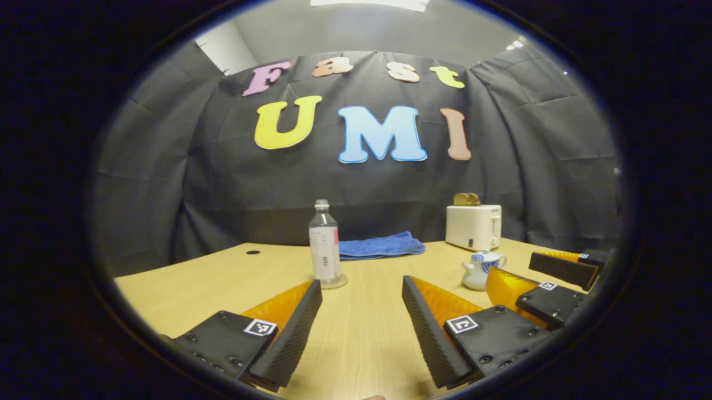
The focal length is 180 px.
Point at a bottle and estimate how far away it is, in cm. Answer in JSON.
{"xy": [324, 244], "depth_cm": 35.8}
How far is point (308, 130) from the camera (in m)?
0.734
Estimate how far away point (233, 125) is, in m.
0.748
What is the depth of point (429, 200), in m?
0.712
